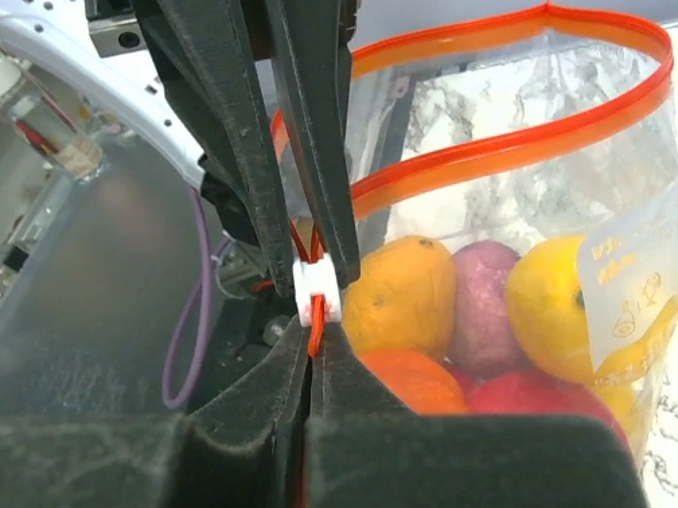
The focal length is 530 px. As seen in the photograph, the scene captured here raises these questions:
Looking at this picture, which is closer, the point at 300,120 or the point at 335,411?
the point at 335,411

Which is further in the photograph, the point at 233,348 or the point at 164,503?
the point at 233,348

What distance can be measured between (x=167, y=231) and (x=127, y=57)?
28.3cm

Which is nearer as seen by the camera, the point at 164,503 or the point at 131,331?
the point at 164,503

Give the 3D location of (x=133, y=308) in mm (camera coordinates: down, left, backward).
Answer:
(60, 224, -576)

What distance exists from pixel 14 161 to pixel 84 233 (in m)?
1.958

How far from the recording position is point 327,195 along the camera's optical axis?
11.4cm

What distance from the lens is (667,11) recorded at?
530 mm

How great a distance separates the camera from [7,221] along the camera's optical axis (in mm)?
2183

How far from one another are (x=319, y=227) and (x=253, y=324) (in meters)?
0.380

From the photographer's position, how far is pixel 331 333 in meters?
0.122

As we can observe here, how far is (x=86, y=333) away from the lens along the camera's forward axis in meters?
0.584

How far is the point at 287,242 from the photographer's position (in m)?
0.118

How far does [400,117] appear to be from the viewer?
1.900 ft

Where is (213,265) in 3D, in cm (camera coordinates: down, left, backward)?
(1.2, 13.3, -55.8)

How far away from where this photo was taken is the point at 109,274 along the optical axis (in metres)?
0.631

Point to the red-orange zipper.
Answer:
(518, 149)

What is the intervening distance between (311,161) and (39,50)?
35.4 cm
